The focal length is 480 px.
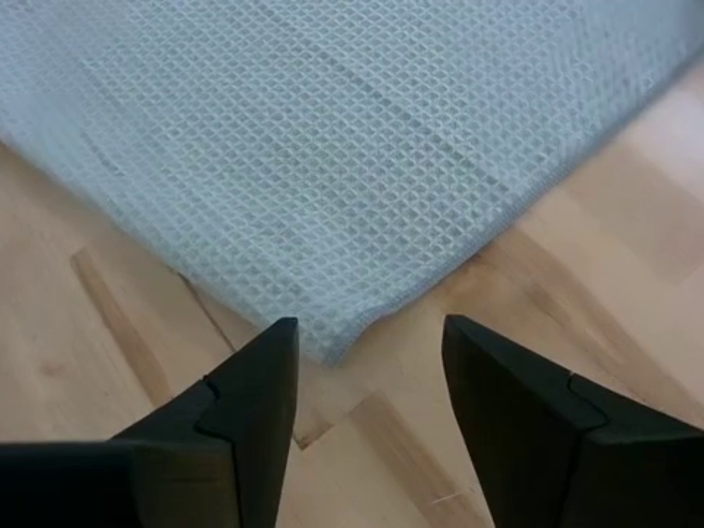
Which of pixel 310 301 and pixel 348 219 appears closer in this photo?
pixel 310 301

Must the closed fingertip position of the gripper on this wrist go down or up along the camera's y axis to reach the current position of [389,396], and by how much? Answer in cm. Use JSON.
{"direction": "down", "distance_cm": 4.1}

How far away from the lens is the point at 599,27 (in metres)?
0.270

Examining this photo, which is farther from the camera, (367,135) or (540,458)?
(367,135)

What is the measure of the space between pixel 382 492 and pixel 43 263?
8.19 inches

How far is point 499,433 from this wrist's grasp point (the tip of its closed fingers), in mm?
35

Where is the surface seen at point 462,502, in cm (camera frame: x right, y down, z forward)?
(4.5, 9.7, 19.7)

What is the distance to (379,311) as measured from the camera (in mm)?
214

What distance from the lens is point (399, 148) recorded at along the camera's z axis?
25.5 centimetres

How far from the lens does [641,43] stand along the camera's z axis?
0.264 metres

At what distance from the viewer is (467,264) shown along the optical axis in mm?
231

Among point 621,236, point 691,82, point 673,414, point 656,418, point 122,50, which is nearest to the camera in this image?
point 656,418

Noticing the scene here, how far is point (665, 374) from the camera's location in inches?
8.17

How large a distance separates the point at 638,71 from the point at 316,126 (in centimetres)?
17.5

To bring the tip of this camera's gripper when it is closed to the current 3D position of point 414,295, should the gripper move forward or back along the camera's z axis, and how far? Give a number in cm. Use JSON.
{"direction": "forward", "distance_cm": 11.5}

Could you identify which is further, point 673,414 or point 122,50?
point 122,50

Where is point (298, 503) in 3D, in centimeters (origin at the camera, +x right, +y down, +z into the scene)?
(-2.3, 10.1, 20.1)

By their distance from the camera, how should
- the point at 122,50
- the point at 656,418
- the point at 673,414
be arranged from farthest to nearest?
the point at 122,50, the point at 673,414, the point at 656,418

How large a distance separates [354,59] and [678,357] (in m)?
0.222

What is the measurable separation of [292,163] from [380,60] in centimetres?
8.1

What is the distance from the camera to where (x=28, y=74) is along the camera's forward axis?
291 mm

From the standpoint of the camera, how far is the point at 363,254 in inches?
9.21

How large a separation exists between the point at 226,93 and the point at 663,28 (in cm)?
24.7

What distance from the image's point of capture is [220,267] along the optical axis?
0.236 meters

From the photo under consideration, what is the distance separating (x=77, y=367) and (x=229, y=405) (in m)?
0.203

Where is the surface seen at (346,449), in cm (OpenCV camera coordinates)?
(-0.2, 8.0, 20.7)

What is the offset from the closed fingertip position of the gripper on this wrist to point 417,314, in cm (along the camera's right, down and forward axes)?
(2.4, 0.6, 11.6)
